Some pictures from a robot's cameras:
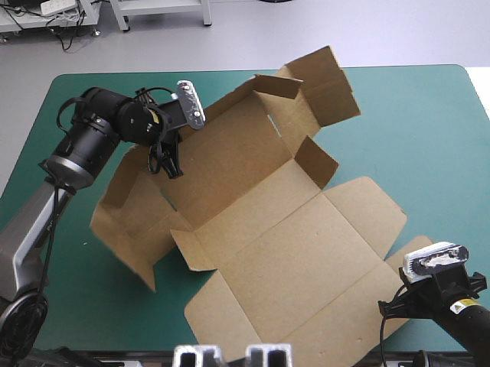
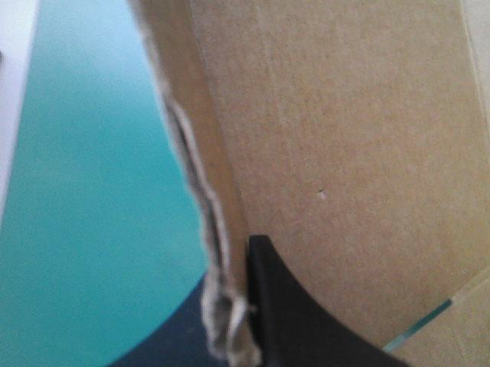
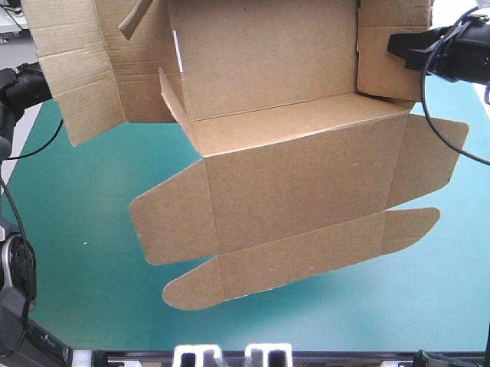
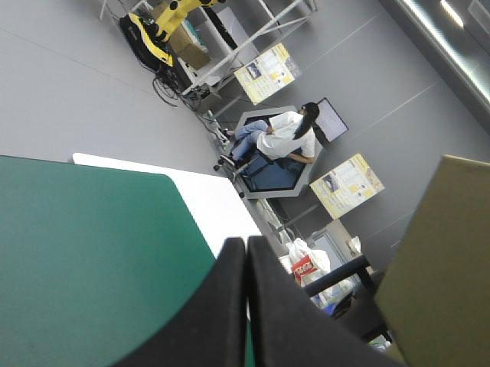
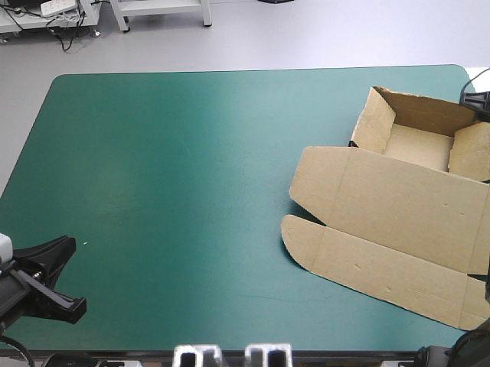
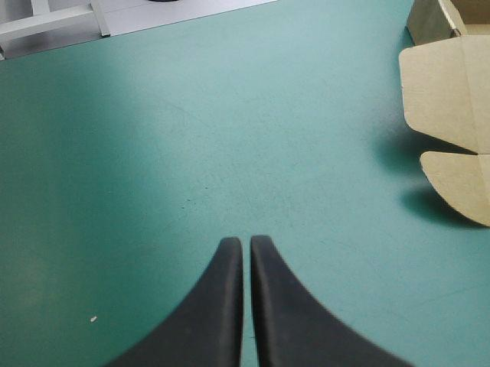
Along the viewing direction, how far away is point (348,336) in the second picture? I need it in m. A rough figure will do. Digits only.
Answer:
0.07
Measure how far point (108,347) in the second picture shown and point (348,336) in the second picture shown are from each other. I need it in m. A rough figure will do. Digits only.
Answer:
0.40
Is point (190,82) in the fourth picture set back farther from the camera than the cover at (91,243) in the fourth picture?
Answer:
Yes.
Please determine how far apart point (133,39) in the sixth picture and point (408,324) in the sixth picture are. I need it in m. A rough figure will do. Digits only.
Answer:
0.65
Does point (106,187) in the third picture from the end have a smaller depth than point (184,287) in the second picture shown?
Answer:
No.
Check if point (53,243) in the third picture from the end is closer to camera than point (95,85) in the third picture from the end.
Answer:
Yes.
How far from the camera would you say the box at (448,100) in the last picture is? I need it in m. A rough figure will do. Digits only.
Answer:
0.52
